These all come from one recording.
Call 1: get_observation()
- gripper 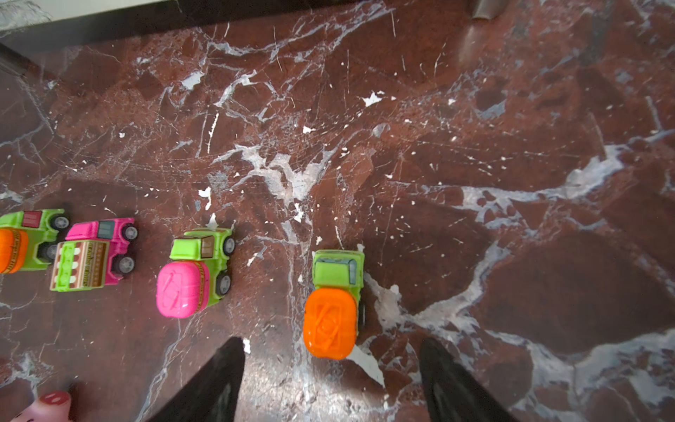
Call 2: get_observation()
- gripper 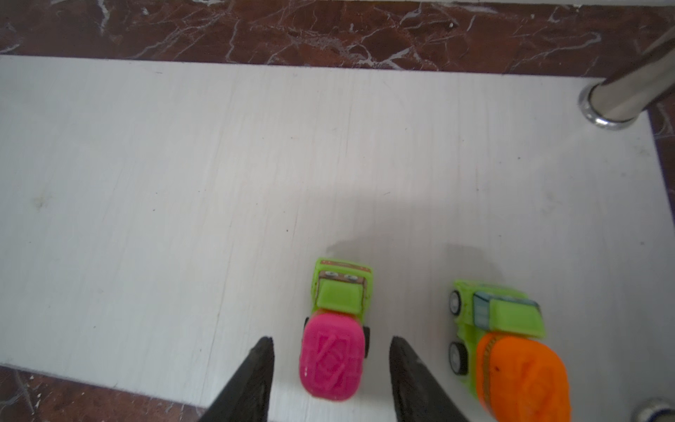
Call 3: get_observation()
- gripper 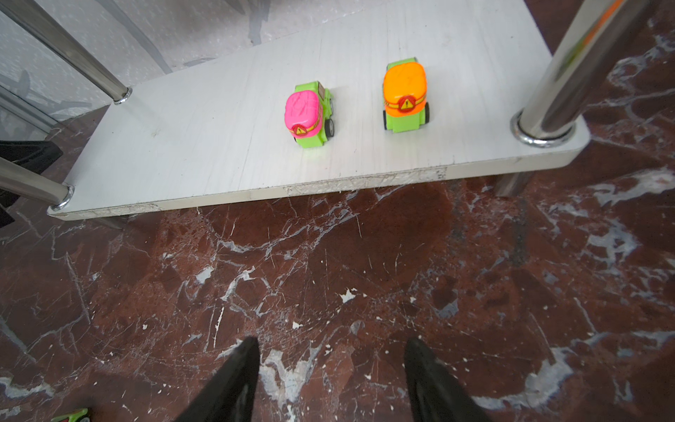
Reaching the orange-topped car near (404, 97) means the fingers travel 4.7 cm to the right, 8.1 cm up and 9.2 cm forward.
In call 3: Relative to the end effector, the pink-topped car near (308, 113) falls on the left.
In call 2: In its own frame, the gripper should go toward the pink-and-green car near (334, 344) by 0.4 cm to the right and 0.0 cm up.
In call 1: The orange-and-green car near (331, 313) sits 1.8 cm from the gripper's fingertips.
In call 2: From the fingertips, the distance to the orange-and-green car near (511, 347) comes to 6.9 cm.
